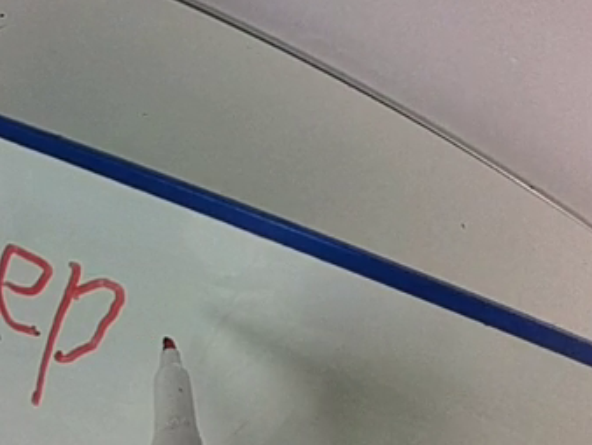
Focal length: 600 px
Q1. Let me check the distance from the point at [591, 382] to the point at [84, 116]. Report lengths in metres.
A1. 0.436 metres

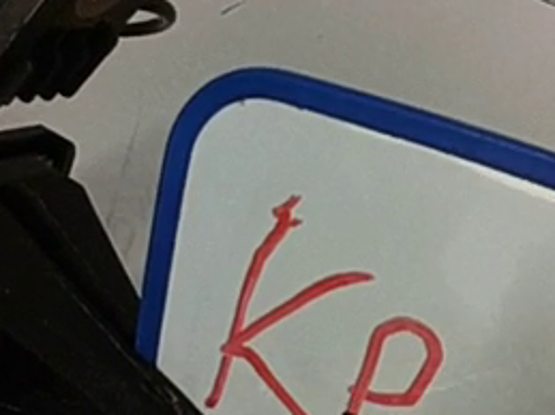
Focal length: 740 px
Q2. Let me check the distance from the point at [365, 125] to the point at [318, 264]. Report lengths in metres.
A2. 0.027 metres

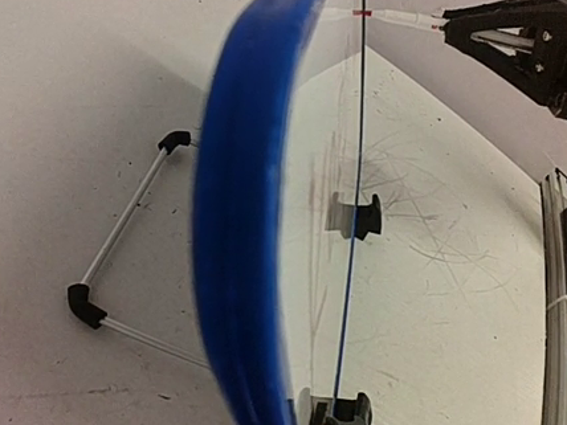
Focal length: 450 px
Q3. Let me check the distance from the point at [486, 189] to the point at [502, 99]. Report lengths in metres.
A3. 0.194 metres

